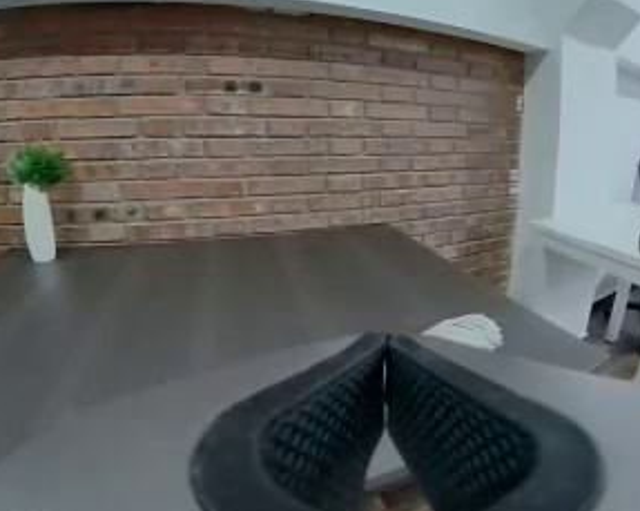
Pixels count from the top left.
Report the depth value at the spot at pixel (282,141). I need it in cm. Number only.
99.0

Please tell me the depth of the brick wall at (226,135) as seen from the camera. I need it in cm. Number only.
94.4

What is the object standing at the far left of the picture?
A white vase with a green plant

camera to the spot at pixel (172,54) distance pls
I need it in cm. Number only.
82.5

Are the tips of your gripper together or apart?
The tips of my gripper are together.

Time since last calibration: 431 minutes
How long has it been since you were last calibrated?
It has been 431 minutes since my last calibration.

The spot at pixel (342,215) further away than the spot at pixel (511,346)? Return a boolean.
True

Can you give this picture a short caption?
Gripper over a dark tabletop

